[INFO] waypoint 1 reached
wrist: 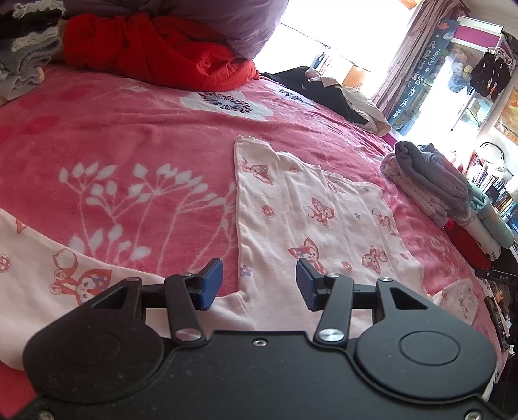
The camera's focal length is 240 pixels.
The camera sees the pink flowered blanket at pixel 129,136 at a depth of 9.5 inches.
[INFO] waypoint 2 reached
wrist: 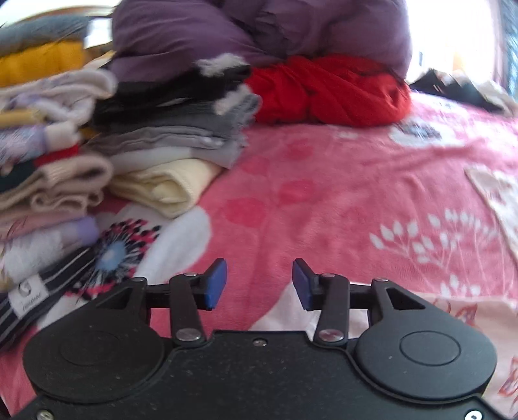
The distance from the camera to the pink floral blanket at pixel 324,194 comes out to 10.2 inches.
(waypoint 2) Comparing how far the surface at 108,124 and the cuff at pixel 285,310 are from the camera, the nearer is the cuff at pixel 285,310.
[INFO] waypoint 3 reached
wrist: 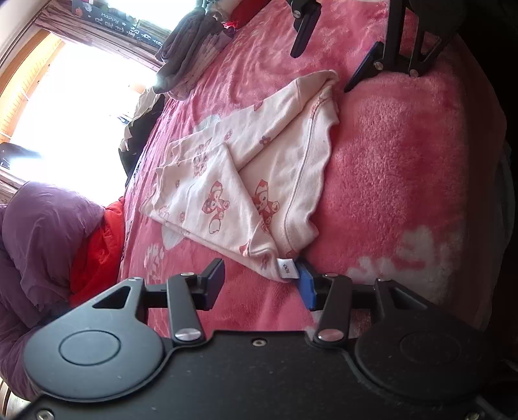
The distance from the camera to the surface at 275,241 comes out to 6.5 inches.
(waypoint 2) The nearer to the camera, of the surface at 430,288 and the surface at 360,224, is the surface at 430,288.
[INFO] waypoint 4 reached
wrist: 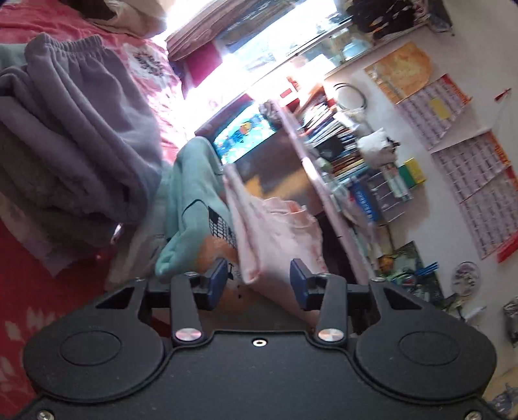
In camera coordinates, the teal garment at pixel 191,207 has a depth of 6.6 inches.
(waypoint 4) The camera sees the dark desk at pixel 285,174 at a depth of 36.7 inches.
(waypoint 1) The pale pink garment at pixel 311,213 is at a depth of 11.0 inches.
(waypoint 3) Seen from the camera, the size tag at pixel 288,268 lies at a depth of 5.3 inches.
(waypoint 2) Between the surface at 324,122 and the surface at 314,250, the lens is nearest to the surface at 314,250.
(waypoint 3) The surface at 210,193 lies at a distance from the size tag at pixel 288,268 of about 5.5 inches.
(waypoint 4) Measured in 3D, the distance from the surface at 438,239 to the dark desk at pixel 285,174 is 36.2 inches.
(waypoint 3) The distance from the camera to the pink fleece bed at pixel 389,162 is 4.8 inches.
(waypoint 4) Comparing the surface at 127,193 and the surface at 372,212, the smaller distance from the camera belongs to the surface at 127,193.
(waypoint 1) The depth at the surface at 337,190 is 13.9 inches.
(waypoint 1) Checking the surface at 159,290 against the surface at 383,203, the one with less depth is the surface at 159,290.
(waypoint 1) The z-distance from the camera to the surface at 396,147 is 20.2 inches.
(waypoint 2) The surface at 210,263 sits 7.8 inches from the camera.
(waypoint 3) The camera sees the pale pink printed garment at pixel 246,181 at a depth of 8.8 inches.
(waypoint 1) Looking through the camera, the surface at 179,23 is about 14.8 inches away.
